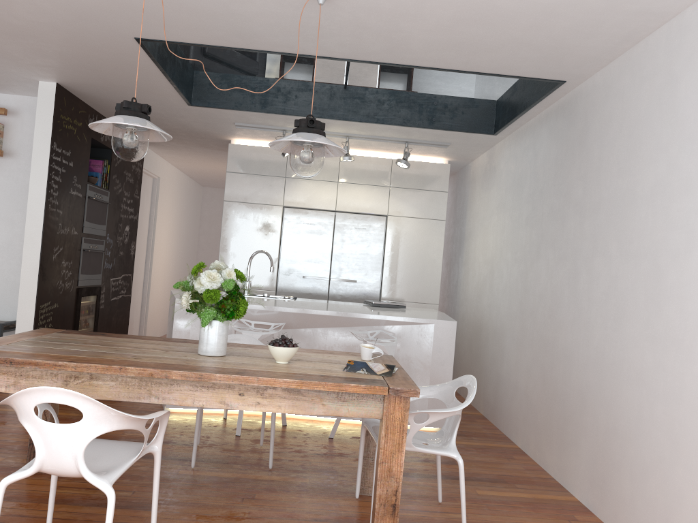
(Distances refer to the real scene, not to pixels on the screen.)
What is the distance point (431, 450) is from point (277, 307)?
80.5 inches

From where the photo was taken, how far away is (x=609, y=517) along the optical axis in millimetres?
3064

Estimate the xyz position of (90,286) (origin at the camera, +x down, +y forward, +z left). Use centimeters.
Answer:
(25, 597, 256)

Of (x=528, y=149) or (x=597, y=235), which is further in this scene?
(x=528, y=149)

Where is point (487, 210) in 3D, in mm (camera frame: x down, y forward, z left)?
(-494, 5876, -1342)

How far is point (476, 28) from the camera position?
3166mm

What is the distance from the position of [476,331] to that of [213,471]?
325cm

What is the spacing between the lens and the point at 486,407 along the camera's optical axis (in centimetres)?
534

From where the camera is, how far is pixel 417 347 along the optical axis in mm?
4604

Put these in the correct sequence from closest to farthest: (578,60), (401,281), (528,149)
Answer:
1. (578,60)
2. (528,149)
3. (401,281)

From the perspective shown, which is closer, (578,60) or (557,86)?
(578,60)

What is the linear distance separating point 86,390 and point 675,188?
2668 mm

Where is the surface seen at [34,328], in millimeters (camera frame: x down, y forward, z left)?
(540, 4862, 2530)

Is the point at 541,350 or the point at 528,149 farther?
the point at 528,149

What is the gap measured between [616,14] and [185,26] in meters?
2.30

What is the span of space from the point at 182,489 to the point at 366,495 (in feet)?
3.13

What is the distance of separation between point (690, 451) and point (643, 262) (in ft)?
2.98

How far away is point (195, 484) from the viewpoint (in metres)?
3.16

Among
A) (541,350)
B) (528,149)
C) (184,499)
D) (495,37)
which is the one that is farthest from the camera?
(528,149)

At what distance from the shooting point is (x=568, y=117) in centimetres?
405

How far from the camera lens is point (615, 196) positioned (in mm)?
3291

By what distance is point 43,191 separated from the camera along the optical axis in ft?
16.0

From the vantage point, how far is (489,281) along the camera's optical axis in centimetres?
559
